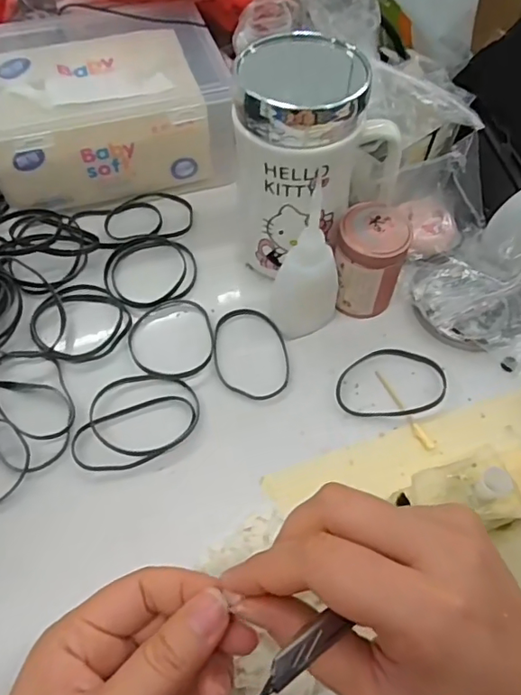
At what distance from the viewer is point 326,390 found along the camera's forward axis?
13.41 inches

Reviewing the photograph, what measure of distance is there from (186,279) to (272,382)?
0.328 feet

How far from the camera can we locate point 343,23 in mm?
389

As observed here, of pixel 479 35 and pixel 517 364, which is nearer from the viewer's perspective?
pixel 517 364

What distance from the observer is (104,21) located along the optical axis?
1.429 feet

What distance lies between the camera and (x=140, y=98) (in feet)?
1.226

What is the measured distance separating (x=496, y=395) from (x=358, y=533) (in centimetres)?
19.4

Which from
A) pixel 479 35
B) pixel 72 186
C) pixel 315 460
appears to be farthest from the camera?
pixel 479 35

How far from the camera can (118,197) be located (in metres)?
0.415

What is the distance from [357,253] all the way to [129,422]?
170 millimetres

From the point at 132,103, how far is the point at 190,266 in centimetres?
11.7

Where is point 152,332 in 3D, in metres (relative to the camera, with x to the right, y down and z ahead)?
(-0.072, -0.010, 0.360)

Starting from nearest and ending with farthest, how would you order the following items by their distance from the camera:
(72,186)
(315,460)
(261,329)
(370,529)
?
(370,529) < (315,460) < (261,329) < (72,186)

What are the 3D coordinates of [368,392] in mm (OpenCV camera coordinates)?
(68, 28, 342)

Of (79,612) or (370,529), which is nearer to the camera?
(370,529)

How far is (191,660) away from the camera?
0.188 m

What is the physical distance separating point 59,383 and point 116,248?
112mm

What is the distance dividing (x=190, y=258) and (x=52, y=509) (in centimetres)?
19.2

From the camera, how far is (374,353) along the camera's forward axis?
35.7cm

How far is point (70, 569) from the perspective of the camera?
288 mm

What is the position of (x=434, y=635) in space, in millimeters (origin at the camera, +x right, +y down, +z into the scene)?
(51, 84, 158)

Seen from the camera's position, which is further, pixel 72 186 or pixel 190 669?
pixel 72 186

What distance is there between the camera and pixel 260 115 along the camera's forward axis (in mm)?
290
